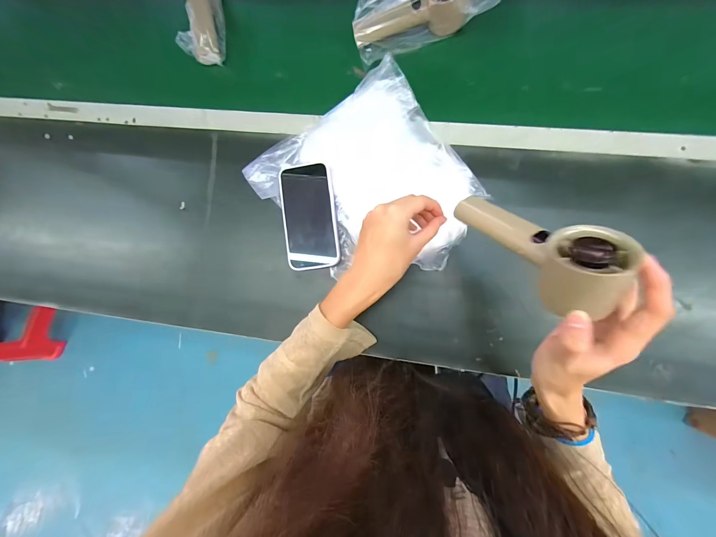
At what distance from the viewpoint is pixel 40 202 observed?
1.681ft

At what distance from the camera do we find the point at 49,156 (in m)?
0.507

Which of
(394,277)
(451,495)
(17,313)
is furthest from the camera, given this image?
(17,313)

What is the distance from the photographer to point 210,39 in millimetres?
454

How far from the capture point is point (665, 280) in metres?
0.211

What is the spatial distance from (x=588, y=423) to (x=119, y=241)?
701 mm

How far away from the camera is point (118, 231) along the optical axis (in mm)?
533

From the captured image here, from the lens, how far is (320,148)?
0.438m

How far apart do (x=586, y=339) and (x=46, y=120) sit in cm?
78.8

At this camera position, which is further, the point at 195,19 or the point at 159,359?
the point at 159,359

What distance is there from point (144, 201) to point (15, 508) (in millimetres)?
1590

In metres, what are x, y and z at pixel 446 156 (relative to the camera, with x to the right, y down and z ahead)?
(0.122, -0.153, 0.421)

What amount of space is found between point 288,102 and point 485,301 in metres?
0.457

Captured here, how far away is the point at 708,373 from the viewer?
37.7cm

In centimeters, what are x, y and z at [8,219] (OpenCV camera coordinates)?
(-58.6, -8.3, 51.5)

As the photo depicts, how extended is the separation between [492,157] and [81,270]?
25.86 inches

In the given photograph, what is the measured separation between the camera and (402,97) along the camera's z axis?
0.411m

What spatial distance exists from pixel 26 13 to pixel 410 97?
1.125 meters

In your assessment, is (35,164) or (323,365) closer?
(323,365)

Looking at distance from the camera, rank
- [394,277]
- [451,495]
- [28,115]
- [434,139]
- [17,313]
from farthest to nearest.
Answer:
[17,313] → [28,115] → [434,139] → [394,277] → [451,495]

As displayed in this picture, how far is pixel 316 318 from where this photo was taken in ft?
1.151

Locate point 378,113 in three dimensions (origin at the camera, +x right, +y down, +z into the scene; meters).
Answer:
(0.027, -0.211, 0.418)

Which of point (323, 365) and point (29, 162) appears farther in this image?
point (29, 162)
